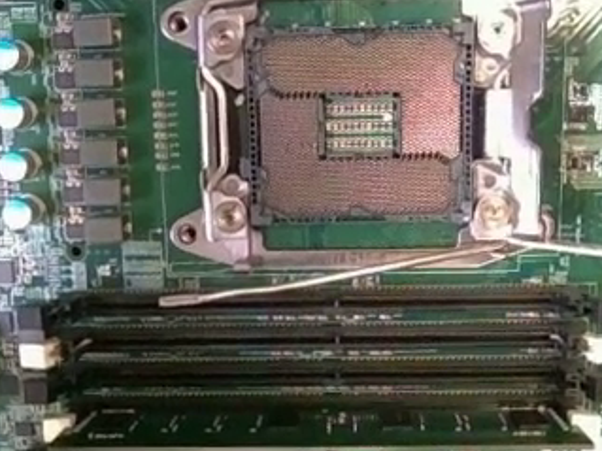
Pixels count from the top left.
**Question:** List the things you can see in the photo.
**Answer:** A green circuit board, a CPU socket with a metal frame and levers, dark memory slots, round capacitors and grey block-shaped components are in view.

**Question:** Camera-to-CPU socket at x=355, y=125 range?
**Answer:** Approx. 19.5 centimetres.

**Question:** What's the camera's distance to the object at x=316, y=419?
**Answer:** Approx. 19.8 centimetres.

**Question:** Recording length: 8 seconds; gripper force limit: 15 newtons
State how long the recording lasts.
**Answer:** 8 seconds

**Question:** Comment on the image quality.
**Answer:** The image is somewhat soft and low in resolution, with bright glare on some of the metal parts.

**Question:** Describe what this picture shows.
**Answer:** It is a view from above of a green computer motherboard, with an open CPU socket in a metal frame and a row of long dark memory slots below it.

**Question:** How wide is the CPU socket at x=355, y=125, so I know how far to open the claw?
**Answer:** Approx. 5.9 centimetres.

